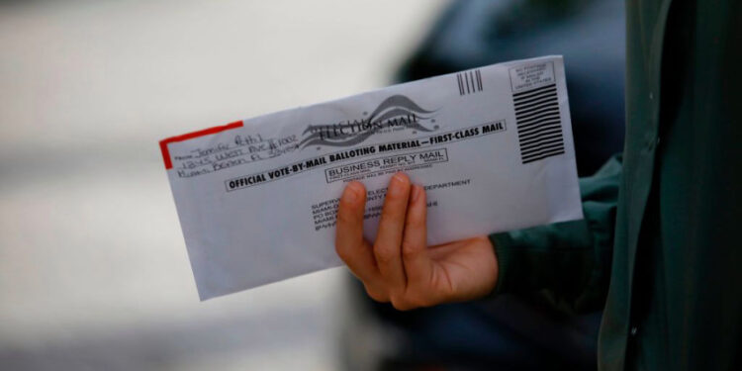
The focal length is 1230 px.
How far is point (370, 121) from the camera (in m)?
0.70
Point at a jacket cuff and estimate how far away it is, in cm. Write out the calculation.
Pixel: (504, 259)
Edges: (504, 232), (504, 291)
Size in the image = 291 - 232 = 59 px
Real size ≈ 3.7 cm
Depth = focal length · real size / size in the image = 1230 · 3.7 / 59 = 77.1 cm
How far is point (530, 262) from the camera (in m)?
0.81
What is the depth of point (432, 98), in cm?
70.5
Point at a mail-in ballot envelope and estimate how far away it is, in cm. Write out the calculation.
Pixel: (368, 142)
Edges: (178, 214), (570, 125)
Size in the image = √((570 - 178)² + (214 - 125)²) = 402 px
Real size ≈ 23.4 cm
Depth = focal length · real size / size in the image = 1230 · 23.4 / 402 = 71.6 cm
